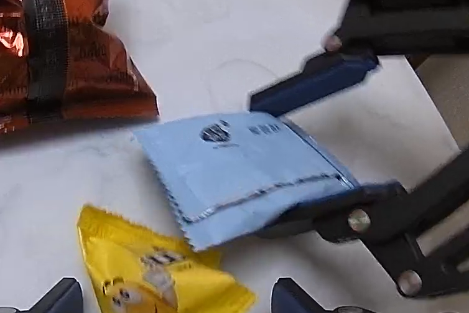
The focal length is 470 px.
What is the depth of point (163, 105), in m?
0.211
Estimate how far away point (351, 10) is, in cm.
16.1
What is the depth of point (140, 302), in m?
0.133
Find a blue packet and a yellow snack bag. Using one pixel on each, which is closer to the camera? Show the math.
Blue packet: pixel (232, 173), depth ≈ 16.1 cm
Yellow snack bag: pixel (167, 302), depth ≈ 13.4 cm
Depths: 13.4 < 16.1
Answer: yellow snack bag
